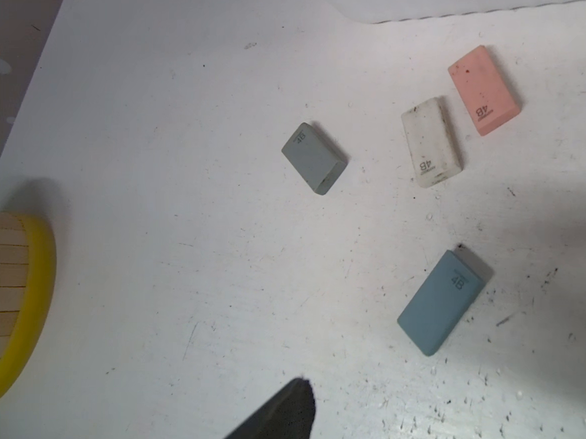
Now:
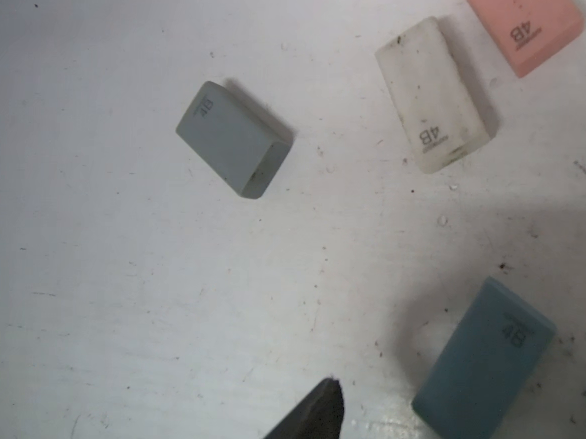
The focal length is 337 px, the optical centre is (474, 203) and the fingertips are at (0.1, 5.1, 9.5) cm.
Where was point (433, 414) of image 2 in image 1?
[409, 329]
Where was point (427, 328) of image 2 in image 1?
[412, 280]
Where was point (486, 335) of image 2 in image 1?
[442, 282]
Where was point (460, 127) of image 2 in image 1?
[442, 162]
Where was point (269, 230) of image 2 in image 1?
[327, 215]
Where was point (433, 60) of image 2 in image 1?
[432, 122]
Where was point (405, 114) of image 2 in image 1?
[413, 151]
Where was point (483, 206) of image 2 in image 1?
[453, 210]
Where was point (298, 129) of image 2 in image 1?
[352, 155]
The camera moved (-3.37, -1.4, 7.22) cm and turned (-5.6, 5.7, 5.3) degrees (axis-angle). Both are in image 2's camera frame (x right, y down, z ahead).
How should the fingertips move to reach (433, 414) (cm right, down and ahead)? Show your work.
Same point in image 1: (409, 329)
Lens distortion: small
Corrected for the turn = (409, 329) rotated by (5.6, -5.7, -5.3) degrees = (387, 302)
Parallax in y = 302 - 414 = -112 px
Pixels from centre = 302 - 203 = 99 px
Depth = (focal length * move down - pixels from centre * move ahead) / parallax = (337 * (-1.4) - 99 * 7.22) / (-112) = (-471.8 - 714.78) / (-112) = -1186.58 / (-112) = 10.6 cm
Right of the camera ≈ -1.3 cm
Down from the camera ≈ 6.2 cm
From the fingertips = (right, down, depth) - fingertips = (-1.3, 6.2, 10.6) - (0.1, 5.1, 9.5) = (-1.4, 1.1, 1.1) cm
Between the fingers? maybe
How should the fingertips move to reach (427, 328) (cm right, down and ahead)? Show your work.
Same point in image 1: (412, 280)
Lens distortion: small
Corrected for the turn = (412, 280) rotated by (5.6, -5.7, -5.3) degrees = (384, 254)
Parallax in y = 254 - 328 = -74 px
Pixels from centre = 254 - 203 = 51 px
Depth = (focal length * move down - pixels from centre * move ahead) / parallax = (337 * (-1.4) - 51 * 7.22) / (-74) = (-471.8 - 368.22) / (-74) = -840.02 / (-74) = 11.4 cm
Right of the camera ≈ -1.6 cm
Down from the camera ≈ 3.9 cm
From the fingertips = (right, down, depth) - fingertips = (-1.6, 3.9, 11.4) - (0.1, 5.1, 9.5) = (-1.7, -1.2, 1.9) cm
Between the fingers? no
